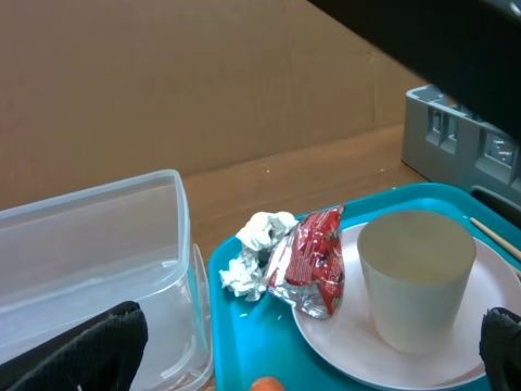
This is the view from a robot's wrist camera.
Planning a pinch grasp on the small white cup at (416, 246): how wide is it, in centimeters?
~6.5 cm
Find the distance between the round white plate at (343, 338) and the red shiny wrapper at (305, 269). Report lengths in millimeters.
~62 mm
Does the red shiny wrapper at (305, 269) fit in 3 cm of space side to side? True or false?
False
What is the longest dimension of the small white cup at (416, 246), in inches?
~3.9 in
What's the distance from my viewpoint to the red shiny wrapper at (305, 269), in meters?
~0.297 m
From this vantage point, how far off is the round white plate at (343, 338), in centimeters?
~27.4 cm
